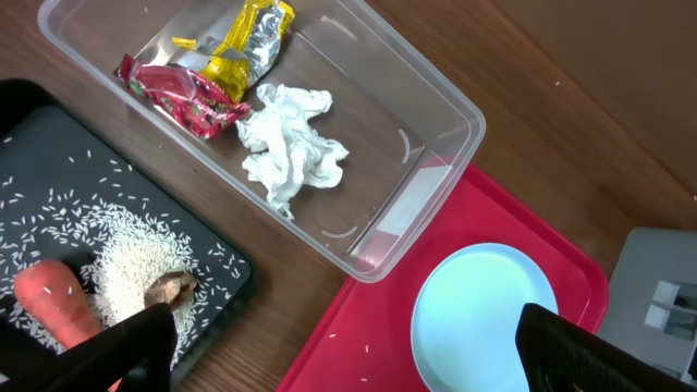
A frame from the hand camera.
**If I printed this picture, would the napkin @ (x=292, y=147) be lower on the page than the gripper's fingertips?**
No.

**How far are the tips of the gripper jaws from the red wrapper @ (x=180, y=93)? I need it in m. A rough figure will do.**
Close to 0.32 metres.

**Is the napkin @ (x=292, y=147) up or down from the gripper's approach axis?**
It's down.

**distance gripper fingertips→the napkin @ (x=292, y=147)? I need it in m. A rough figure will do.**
Close to 0.25 metres.

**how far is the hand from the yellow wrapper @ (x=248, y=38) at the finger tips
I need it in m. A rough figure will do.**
About 0.33 metres straight-line.

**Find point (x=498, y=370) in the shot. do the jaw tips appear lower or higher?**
In the shot, the jaw tips appear higher than point (x=498, y=370).

